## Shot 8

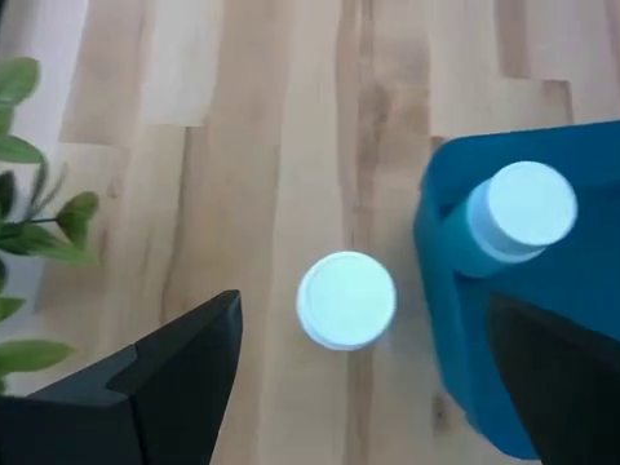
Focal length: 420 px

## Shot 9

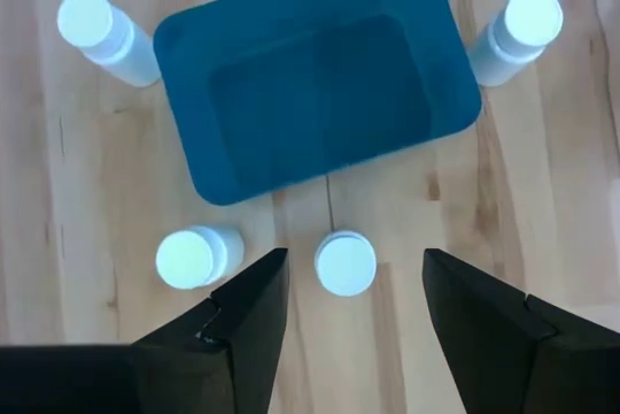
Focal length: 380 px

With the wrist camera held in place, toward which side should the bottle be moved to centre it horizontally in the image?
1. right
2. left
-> 2
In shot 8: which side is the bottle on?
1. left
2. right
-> 2
